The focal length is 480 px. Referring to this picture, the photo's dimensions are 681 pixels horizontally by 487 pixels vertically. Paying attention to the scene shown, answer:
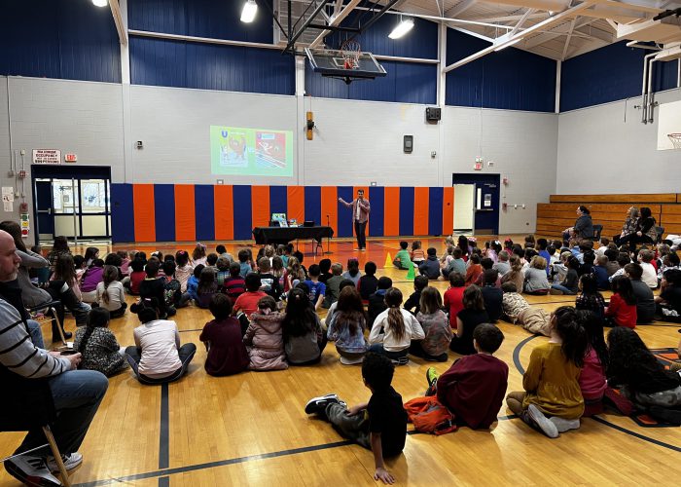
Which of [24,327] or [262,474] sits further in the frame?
[262,474]

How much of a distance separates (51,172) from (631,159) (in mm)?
20118

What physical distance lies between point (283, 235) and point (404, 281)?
4074mm

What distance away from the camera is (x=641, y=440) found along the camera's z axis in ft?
11.4

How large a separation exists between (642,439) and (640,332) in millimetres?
3255

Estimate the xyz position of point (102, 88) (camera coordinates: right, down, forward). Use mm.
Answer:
(-7453, -4862, 15164)

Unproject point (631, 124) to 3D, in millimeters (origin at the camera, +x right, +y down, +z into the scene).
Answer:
(10781, -4409, 17906)

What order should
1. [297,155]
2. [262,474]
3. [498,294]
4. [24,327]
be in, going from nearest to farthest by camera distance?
1. [24,327]
2. [262,474]
3. [498,294]
4. [297,155]

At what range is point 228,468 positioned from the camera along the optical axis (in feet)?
10.1

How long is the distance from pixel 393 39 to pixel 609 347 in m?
16.5

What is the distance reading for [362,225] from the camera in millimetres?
14453

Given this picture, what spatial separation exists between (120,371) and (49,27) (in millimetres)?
14146

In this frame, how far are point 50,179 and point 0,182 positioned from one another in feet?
4.26

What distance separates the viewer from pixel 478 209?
2059cm

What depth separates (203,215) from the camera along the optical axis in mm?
16625

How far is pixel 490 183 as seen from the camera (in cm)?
2064

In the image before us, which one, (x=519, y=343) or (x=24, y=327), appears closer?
(x=24, y=327)

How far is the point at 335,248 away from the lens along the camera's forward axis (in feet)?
49.4

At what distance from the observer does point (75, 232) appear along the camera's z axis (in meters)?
14.8

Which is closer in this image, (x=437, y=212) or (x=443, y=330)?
(x=443, y=330)

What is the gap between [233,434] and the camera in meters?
3.51

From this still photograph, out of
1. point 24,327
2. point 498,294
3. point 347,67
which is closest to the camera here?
point 24,327

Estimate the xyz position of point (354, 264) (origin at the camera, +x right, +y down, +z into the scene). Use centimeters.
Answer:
(20, 30, 693)
